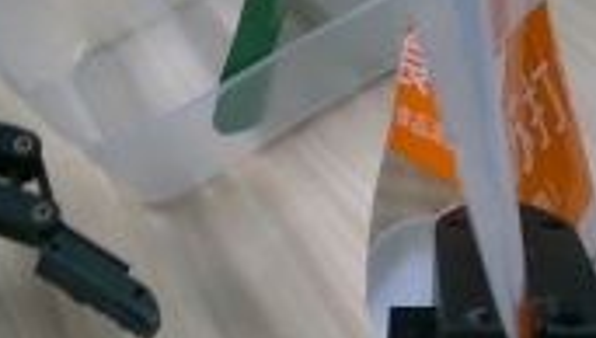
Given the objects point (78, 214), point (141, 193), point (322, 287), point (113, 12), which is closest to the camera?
point (322, 287)

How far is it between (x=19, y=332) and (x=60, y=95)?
12.1cm

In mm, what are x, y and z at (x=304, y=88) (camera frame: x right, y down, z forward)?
(4, -34, 330)

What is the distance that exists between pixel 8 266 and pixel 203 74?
0.12 metres

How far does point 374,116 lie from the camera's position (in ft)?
1.13

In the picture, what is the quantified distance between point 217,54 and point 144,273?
12.7 cm

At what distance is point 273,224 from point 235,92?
0.06 m

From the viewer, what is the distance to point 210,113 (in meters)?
0.31

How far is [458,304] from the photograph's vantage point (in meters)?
0.08

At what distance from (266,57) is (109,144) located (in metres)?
0.07

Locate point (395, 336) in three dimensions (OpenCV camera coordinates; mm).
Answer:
(12, 20, 90)

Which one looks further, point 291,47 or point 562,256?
point 291,47

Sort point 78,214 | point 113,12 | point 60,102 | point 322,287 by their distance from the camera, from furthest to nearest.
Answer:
point 113,12, point 60,102, point 78,214, point 322,287

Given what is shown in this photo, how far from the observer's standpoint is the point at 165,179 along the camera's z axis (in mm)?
327

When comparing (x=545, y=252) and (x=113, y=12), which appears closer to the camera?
(x=545, y=252)

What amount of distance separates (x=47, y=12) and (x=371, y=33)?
167 mm

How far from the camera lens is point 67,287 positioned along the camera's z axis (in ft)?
0.77

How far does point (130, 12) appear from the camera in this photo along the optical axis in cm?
41.8

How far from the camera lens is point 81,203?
0.36 m

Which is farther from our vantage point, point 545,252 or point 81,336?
point 81,336

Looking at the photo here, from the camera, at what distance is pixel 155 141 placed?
0.31 metres

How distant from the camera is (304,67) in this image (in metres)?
0.32

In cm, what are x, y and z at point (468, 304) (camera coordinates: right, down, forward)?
(1.8, 1.5, 7.9)
